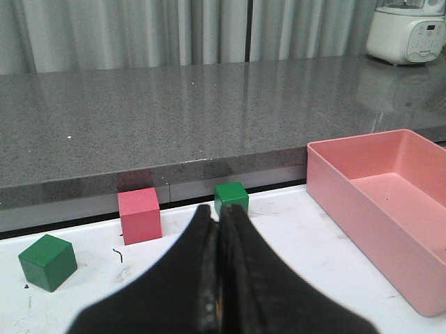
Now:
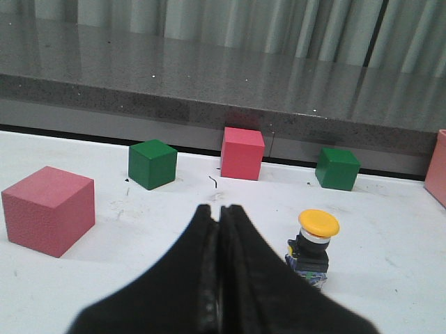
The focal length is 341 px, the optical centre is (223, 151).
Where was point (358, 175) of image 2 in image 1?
[251, 197]
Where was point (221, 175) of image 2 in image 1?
[125, 243]
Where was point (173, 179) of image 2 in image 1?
[76, 268]
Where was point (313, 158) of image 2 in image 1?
[210, 193]
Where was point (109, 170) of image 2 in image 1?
[5, 280]
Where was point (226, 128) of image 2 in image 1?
[119, 194]
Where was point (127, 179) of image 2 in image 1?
[26, 286]
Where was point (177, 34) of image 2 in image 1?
[50, 64]
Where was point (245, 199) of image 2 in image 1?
hidden
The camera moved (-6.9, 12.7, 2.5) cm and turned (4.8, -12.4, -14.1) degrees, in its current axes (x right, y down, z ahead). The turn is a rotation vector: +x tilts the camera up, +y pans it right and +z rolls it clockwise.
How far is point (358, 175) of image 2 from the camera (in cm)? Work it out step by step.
Match in image 1: (251, 197)
Lens distortion: small
Corrected for the turn = (251, 197) rotated by (-4.8, 12.4, 14.1) degrees = (312, 244)
Disparity in y = 244 - 175 = 69 px
Pixels from centre = 244 - 151 = 93 px
Depth = (focal length · move down - pixels from centre · move ahead) / disparity = (341 · 12.7 - 93 · 2.5) / 69 = (4330.7 - 232.5) / 69 = 4098.2 / 69 = 59.4 cm
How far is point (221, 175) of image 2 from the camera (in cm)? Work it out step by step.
Match in image 1: (125, 243)
Lens distortion: small
Corrected for the turn = (125, 243) rotated by (-4.8, 12.4, 14.1) degrees = (177, 252)
Disparity in y = 252 - 175 = 77 px
Pixels from centre = 252 - 151 = 101 px
Depth = (focal length · move down - pixels from centre · move ahead) / disparity = (341 · 12.7 - 101 · 2.5) / 77 = (4330.7 - 252.5) / 77 = 4078.2 / 77 = 53.0 cm
